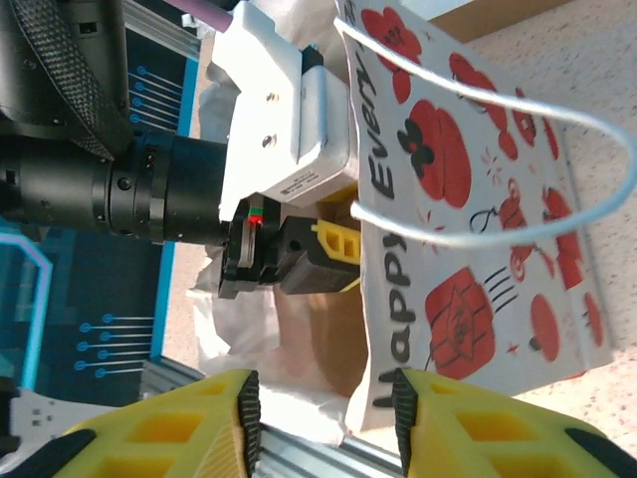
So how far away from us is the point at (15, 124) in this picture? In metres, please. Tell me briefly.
Along the camera's viewing axis, the point at (15, 124) is 0.15 m out.
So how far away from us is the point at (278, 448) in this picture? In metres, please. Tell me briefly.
Along the camera's viewing axis, the point at (278, 448) is 0.53 m out.
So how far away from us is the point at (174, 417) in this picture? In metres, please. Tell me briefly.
Along the camera's viewing axis, the point at (174, 417) is 0.07 m out.
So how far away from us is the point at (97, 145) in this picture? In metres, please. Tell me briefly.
Along the camera's viewing axis, the point at (97, 145) is 0.16 m out.
